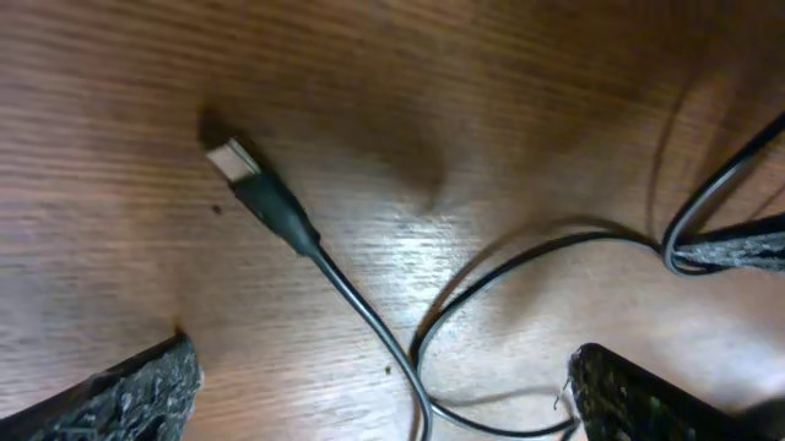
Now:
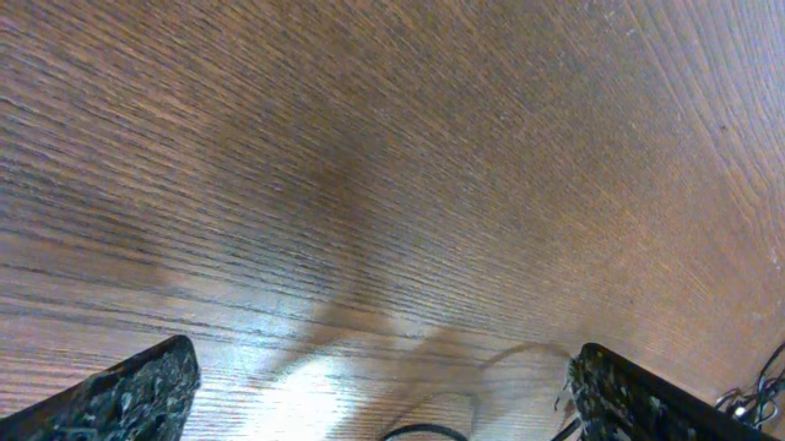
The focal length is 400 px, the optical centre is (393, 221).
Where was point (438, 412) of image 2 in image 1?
out of view
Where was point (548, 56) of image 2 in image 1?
out of view
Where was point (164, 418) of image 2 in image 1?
on the gripper
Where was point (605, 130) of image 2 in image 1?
out of view
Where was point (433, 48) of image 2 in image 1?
out of view
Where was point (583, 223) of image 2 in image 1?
out of view
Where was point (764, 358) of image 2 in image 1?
out of view
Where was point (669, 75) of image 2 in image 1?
out of view
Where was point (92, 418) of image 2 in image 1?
on the gripper
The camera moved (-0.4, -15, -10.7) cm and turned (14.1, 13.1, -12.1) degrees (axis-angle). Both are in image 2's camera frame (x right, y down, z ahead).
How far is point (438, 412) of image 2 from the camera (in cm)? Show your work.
Same point in image 1: out of view, so can't triangulate
Estimated depth ≈ 18.8 cm
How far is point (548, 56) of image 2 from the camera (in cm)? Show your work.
Same point in image 1: out of view, so can't triangulate
Estimated depth ≈ 13.6 cm
